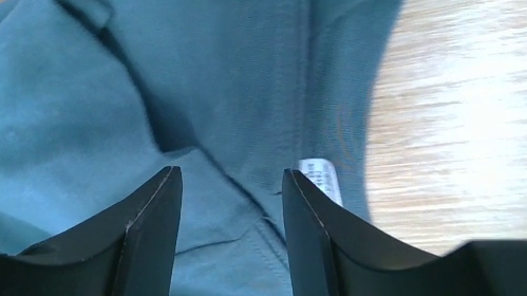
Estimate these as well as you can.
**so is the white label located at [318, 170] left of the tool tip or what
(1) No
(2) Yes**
(1) No

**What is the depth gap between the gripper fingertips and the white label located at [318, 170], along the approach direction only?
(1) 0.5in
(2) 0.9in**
(1) 0.5in

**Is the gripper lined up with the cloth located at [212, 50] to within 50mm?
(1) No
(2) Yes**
(2) Yes

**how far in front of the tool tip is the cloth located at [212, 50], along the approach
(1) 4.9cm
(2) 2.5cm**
(1) 4.9cm

